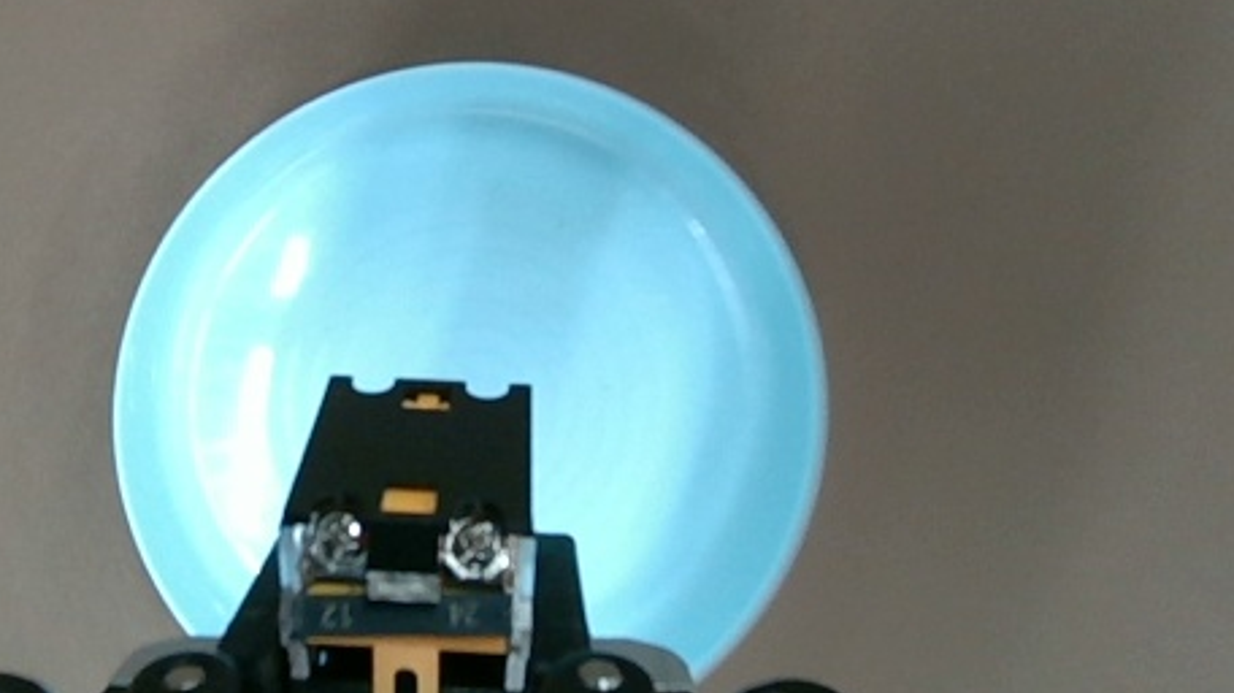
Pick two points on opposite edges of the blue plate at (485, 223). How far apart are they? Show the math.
Real size ≈ 18.2 cm
Edges: (125, 330), (821, 386)
Apparent size = √((821 - 125)² + (386 - 330)²) = 698 px
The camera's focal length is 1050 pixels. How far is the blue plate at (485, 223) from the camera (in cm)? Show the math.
Depth = focal length · real size / apparent size = 1050 · 18.2 / 698 = 27.4 cm
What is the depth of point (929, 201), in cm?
30.0
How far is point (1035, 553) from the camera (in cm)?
30.8
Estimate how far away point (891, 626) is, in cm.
30.5
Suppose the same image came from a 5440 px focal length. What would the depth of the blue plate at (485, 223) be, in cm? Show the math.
Depth = focal length · real size / apparent size = 5440 · 18.2 / 698 = 141.8 cm
